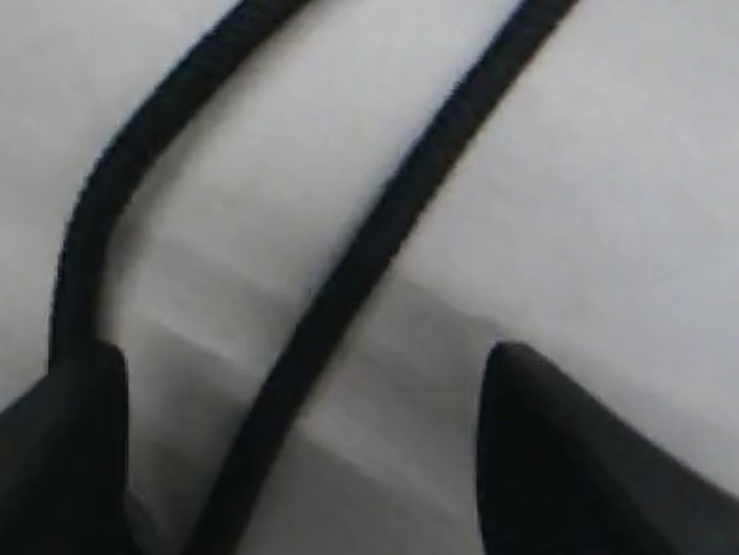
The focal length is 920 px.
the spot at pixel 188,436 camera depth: 15.1 cm
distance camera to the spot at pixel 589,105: 14.3 cm
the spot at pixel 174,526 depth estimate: 15.3 cm
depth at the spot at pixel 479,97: 13.9 cm
